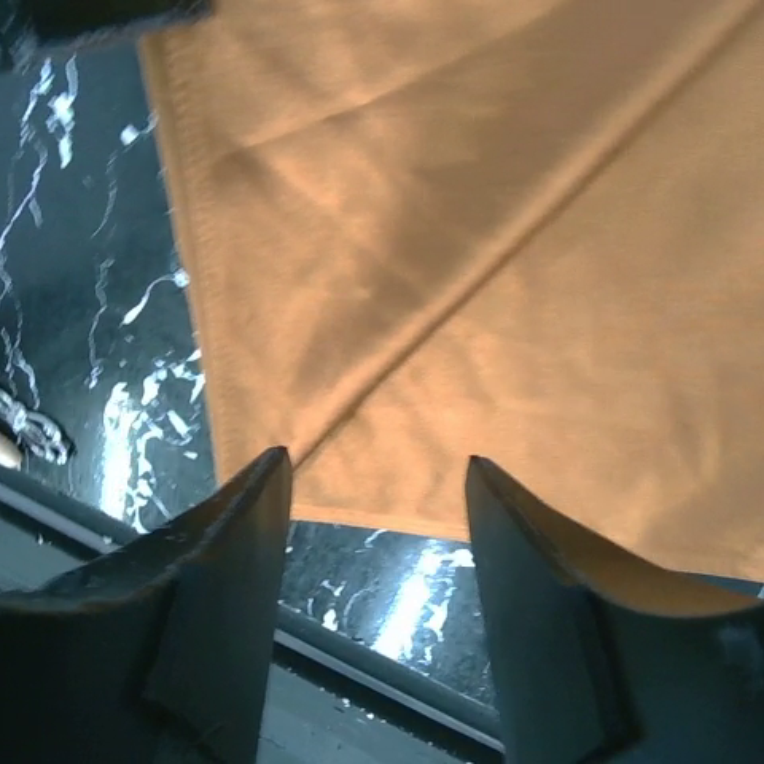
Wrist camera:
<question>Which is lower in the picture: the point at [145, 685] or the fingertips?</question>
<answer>In the picture, the point at [145, 685] appears lower than the fingertips.</answer>
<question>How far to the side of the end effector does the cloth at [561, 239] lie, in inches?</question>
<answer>2.5 in right, more or less.</answer>
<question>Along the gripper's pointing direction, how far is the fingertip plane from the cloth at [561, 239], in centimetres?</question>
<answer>Roughly 8.9 cm ahead of the tips.</answer>
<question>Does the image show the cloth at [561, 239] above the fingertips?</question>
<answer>Yes.</answer>
